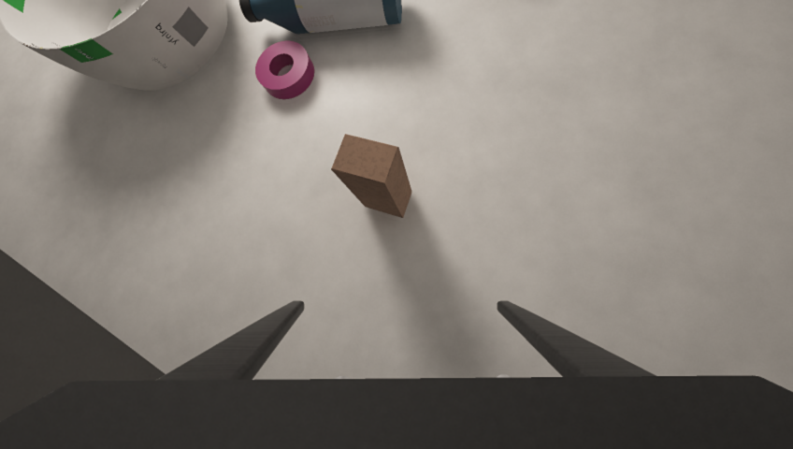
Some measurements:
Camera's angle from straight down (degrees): 15
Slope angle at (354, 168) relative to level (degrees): 1
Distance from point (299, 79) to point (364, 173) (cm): 21.2
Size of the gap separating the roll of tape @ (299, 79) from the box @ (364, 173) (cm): 15.5
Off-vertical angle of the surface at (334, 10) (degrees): 17
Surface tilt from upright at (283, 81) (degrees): 90
